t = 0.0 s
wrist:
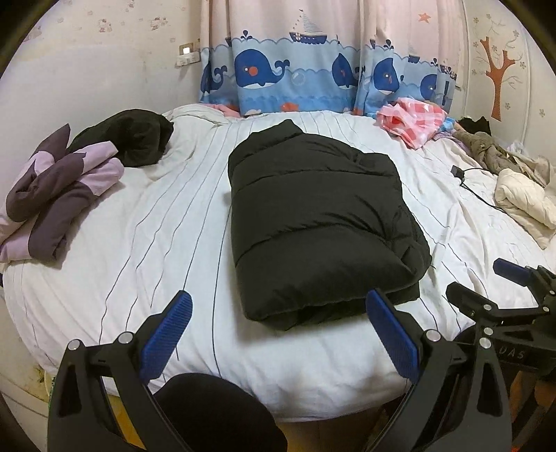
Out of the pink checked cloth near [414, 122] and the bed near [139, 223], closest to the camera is the bed.
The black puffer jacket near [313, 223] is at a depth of twenty-two centimetres.
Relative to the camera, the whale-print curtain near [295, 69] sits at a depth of ninety-one centimetres.
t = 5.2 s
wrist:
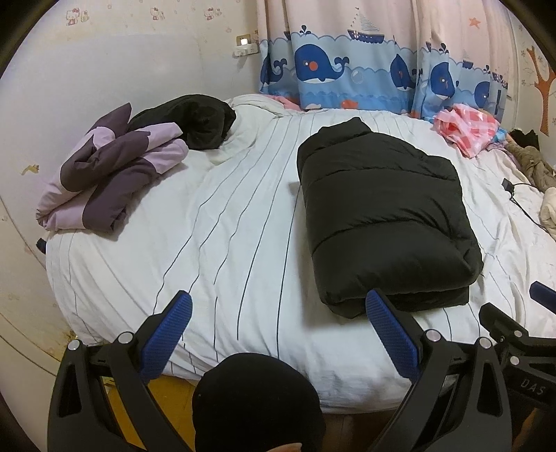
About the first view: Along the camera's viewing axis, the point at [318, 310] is twenty-four centimetres out.
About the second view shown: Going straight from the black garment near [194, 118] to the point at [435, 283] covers sixty-eight centimetres.
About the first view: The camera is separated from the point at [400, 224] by twenty-four centimetres.
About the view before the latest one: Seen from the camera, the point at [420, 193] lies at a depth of forty-nine centimetres.
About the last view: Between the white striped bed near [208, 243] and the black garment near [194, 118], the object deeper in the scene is the black garment.
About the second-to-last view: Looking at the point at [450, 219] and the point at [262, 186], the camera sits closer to the point at [262, 186].
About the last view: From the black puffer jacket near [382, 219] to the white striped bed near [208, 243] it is thirty-one centimetres.
